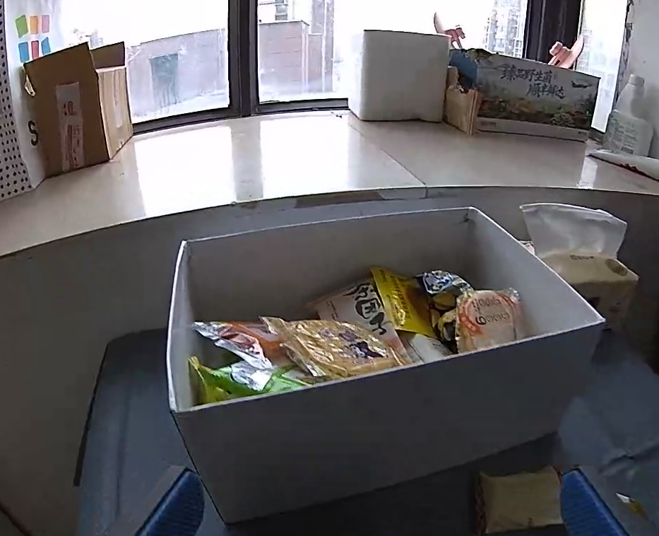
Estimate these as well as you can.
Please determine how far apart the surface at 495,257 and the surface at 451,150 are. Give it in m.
Approximately 0.276 m
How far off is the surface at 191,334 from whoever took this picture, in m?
Approximately 0.321 m
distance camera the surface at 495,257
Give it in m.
Approximately 0.399 m
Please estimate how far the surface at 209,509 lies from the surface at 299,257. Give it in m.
Approximately 0.235 m
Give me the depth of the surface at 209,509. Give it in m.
Approximately 0.273 m
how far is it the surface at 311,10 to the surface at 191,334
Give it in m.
Approximately 0.817 m
